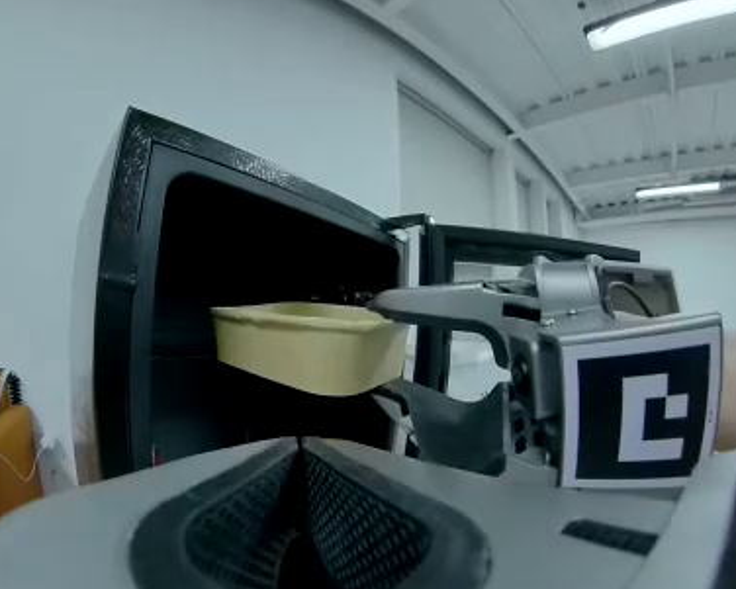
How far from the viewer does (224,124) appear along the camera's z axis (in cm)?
95.2

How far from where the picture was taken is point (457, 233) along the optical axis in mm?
382

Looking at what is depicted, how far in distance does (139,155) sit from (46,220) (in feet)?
3.164

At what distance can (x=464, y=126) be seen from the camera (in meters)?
2.555

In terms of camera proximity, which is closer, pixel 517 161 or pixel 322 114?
pixel 322 114

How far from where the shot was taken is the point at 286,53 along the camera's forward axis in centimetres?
114.7

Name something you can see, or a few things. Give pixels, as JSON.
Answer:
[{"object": "container", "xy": [298, 345]}]

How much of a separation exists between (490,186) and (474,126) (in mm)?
623

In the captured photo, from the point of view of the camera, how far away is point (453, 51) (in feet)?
6.548

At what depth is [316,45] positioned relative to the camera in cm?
127.4

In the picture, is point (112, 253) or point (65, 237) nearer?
point (112, 253)

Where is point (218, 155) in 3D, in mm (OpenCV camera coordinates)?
(-101, -100, 178)

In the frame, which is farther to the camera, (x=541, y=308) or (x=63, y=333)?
(x=63, y=333)

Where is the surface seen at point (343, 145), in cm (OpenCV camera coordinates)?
(-9.7, -72.7, 135.9)

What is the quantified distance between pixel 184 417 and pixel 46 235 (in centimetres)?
79.4

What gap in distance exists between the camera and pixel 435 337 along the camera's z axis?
0.371 m

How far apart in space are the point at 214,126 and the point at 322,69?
723 mm

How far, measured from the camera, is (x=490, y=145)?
2.897m
